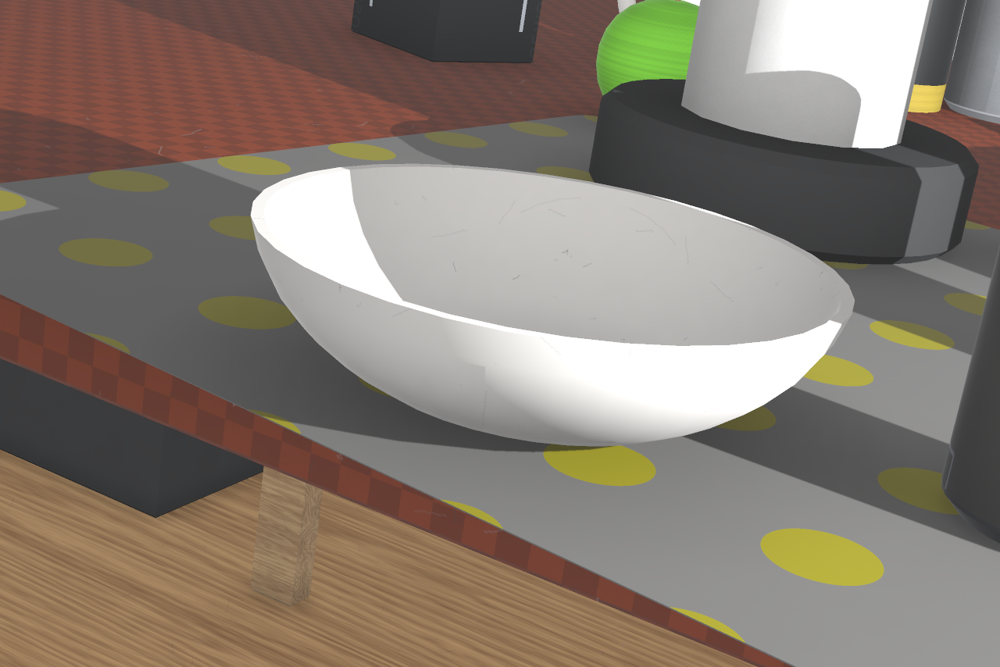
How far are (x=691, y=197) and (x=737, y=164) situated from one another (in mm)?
21

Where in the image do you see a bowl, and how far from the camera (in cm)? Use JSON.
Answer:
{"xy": [545, 285], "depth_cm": 46.0}

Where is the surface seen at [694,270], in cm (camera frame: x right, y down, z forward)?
(5.2, -1.7, 45.3)

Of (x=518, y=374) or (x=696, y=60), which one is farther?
(x=696, y=60)

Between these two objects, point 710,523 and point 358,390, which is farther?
point 358,390

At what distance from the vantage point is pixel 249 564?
2032 millimetres

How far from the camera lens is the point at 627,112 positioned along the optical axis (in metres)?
0.605

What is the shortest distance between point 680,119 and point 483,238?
16.2 cm

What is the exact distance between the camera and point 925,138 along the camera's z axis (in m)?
0.637

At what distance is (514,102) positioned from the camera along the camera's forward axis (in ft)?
2.537

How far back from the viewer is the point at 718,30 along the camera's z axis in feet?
1.970

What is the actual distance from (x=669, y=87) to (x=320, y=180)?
0.854 ft

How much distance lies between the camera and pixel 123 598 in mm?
1909

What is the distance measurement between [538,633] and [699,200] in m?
1.451

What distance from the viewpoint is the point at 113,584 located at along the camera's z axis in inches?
76.22

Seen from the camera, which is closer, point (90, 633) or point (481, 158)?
point (481, 158)

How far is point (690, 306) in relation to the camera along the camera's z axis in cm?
44.8

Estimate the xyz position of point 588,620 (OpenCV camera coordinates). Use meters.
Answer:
(0.106, 0.345, 2.023)
